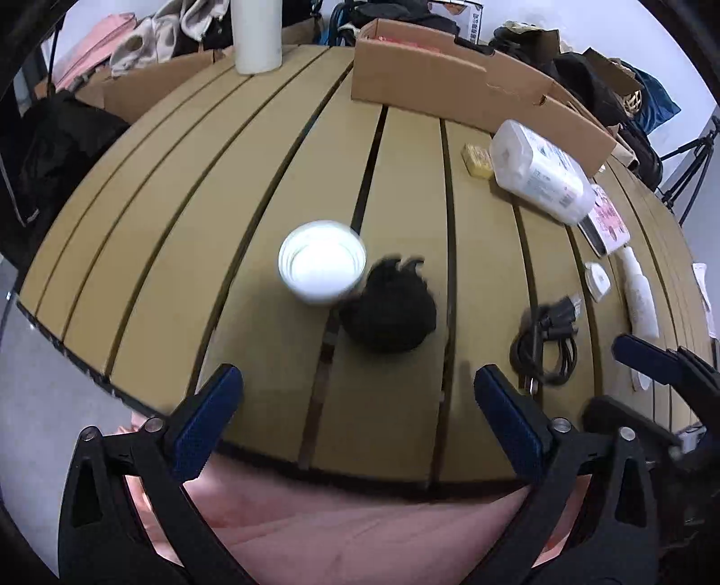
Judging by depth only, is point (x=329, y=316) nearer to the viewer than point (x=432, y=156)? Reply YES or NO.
YES
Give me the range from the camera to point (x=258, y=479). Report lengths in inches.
~3.7 inches
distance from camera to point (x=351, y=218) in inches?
~6.3 inches
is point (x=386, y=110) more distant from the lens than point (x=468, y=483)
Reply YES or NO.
YES
